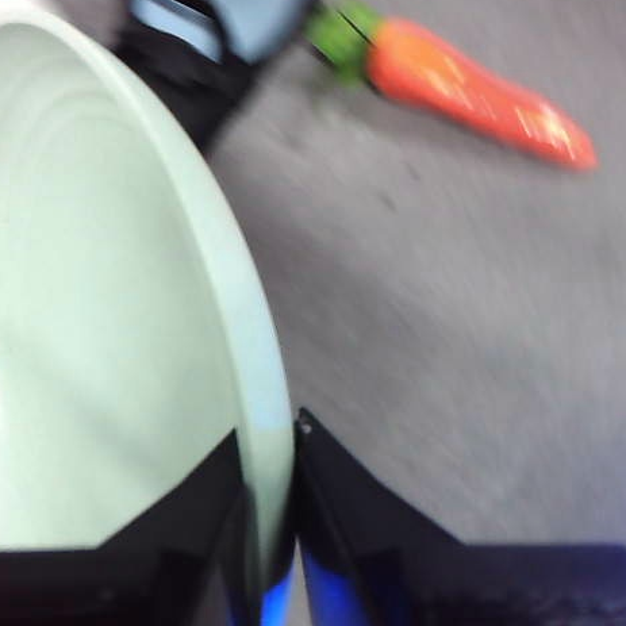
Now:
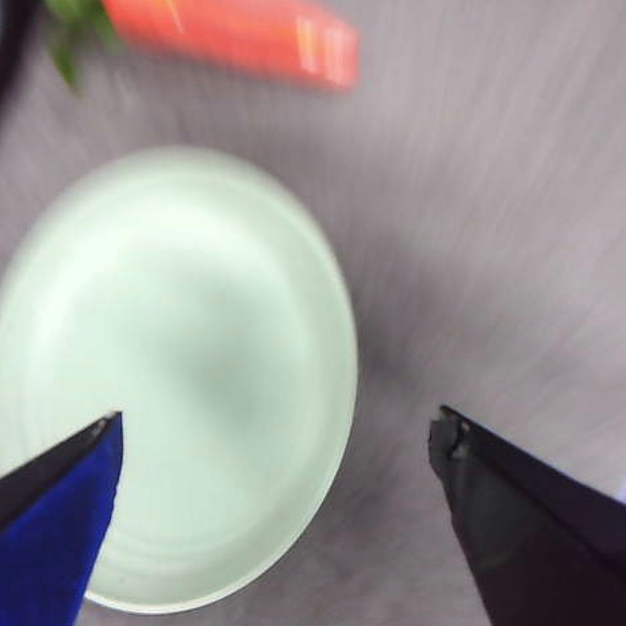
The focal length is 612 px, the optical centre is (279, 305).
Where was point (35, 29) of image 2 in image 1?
[272, 52]
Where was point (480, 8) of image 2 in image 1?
out of view
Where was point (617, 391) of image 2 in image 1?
out of view
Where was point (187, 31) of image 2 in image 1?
[449, 97]
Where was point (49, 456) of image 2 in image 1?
on the gripper
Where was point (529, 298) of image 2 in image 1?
out of view
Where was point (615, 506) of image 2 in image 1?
on the gripper
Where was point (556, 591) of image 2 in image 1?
on the gripper
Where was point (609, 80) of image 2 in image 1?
out of view
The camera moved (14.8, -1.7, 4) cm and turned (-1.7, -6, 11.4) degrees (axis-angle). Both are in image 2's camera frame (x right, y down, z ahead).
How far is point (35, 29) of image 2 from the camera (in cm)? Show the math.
In image 1: (272, 52)
Lens distortion: small
Without the rotation = (272, 52) rotated by (1.7, 6, -11.4) degrees = (284, 31)
Shift in x = 284 − 35 = 249 px
Pixels from centre = 284 − 279 = 5 px
Depth = (focal length × move right − pixels from centre × move ahead) / shift = (612 × 14.8 − 5 × 4) / 249 = (9057.6 − 20) / 249 = 9037.6 / 249 = 36.3 cm
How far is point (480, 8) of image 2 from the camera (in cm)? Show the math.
In image 1: out of view, so can't triangulate
Estimated depth ≈ 25.6 cm
